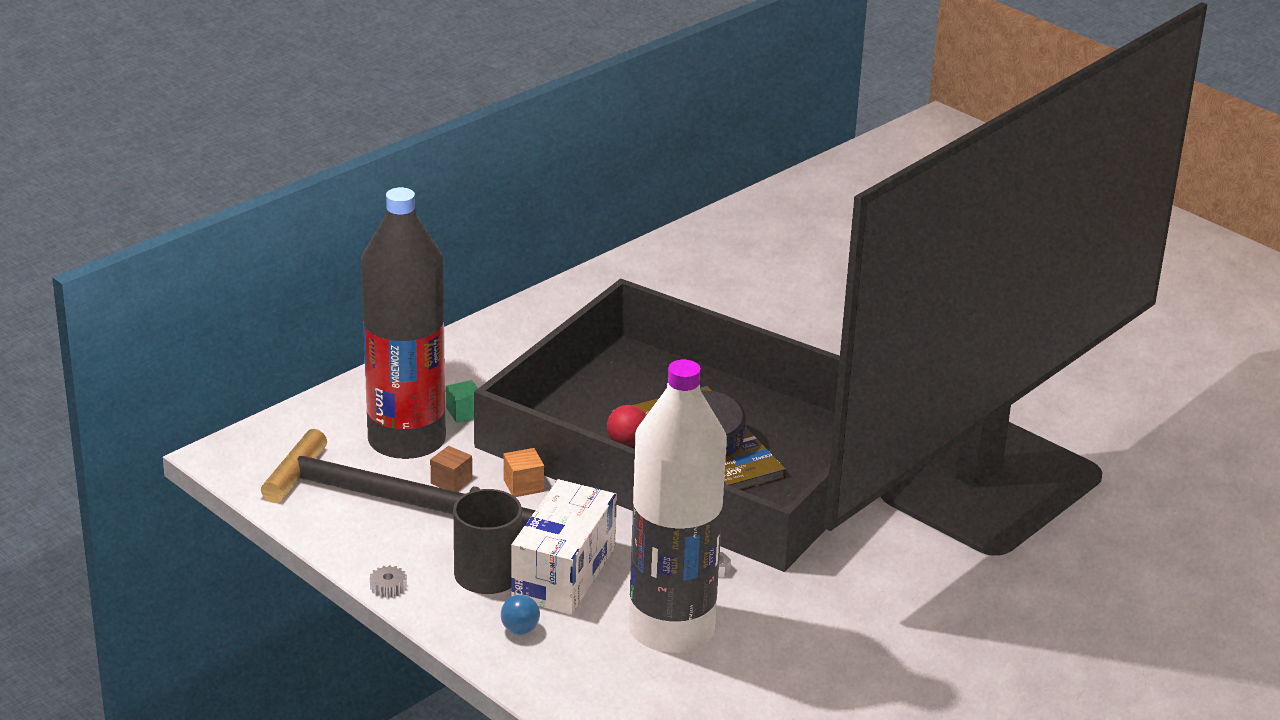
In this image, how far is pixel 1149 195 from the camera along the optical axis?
264.2cm

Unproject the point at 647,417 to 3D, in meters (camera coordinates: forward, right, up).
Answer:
(2.278, 0.007, -0.055)

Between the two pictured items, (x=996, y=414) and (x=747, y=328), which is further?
(x=747, y=328)

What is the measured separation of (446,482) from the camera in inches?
102.00

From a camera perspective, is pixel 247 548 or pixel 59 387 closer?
pixel 247 548

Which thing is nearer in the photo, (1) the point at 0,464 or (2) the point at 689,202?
(2) the point at 689,202

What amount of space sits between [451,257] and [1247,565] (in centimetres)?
110.4

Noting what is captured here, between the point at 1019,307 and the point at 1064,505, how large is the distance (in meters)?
0.241

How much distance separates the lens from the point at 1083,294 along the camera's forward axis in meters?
2.612

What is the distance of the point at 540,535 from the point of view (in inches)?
95.09

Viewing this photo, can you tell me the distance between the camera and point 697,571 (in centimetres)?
232.9

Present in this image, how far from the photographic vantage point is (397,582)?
243.7cm

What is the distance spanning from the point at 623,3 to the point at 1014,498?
10.076ft

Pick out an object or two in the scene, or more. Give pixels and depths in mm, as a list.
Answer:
- box (564,546): 2401 mm

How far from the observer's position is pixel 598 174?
3.219 m

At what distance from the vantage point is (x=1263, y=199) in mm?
3086

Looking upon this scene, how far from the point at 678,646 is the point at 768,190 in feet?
3.210

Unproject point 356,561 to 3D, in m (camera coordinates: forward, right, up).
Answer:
(2.486, -0.297, -0.211)
